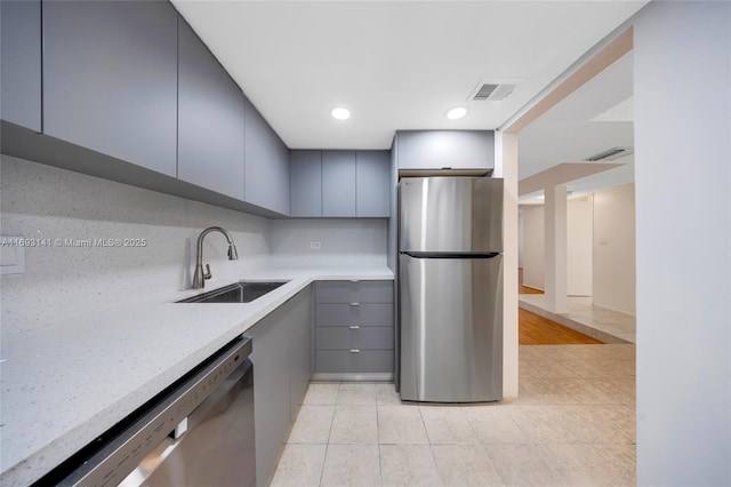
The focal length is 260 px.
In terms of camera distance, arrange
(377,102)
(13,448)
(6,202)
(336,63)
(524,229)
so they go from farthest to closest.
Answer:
(524,229) > (377,102) > (336,63) > (6,202) > (13,448)

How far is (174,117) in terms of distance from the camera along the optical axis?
3.28 ft

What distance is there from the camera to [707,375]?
78cm

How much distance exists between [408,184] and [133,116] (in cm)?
152

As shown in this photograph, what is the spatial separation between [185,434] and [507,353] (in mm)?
2118

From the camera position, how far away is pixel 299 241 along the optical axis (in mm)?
2902

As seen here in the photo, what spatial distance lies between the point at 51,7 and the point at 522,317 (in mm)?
5446

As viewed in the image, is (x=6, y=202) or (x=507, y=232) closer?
(x=6, y=202)

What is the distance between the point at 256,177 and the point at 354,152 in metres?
1.11

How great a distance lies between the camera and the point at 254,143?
5.69 feet

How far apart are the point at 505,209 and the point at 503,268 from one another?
0.45m

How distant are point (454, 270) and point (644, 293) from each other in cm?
102

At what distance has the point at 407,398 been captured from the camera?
6.41 feet

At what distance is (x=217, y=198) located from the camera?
155 cm

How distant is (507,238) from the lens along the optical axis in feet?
6.63

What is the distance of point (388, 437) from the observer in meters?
1.63

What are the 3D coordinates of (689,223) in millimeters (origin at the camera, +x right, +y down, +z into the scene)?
(1039, -64, 822)

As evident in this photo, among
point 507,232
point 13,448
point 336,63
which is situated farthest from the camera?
point 507,232

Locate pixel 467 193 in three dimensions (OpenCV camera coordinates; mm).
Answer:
(749, -364, 1879)

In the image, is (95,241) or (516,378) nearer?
(95,241)

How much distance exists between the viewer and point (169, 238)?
1.45 meters

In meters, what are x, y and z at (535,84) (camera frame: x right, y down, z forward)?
(0.98, -0.92, 1.48)

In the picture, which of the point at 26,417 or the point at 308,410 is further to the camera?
the point at 308,410
